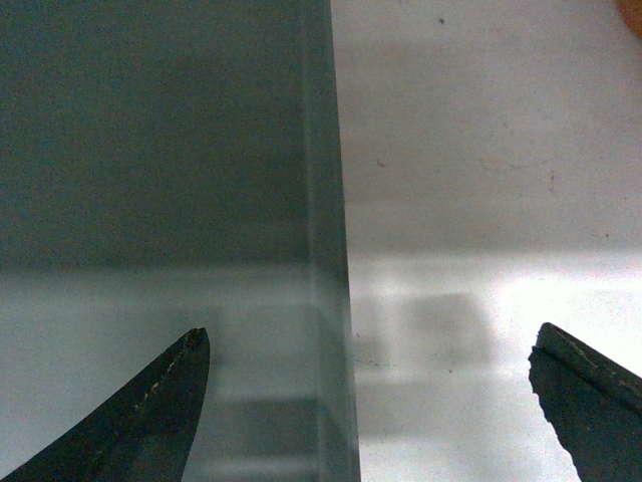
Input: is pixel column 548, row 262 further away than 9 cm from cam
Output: yes
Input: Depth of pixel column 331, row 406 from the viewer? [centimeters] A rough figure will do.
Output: about 10 cm
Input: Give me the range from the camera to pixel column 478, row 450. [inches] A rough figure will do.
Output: about 4 in
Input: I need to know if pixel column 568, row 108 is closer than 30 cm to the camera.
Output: yes
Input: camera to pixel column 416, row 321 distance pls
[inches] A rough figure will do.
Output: about 4 in
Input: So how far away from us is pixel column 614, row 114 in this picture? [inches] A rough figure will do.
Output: about 5 in
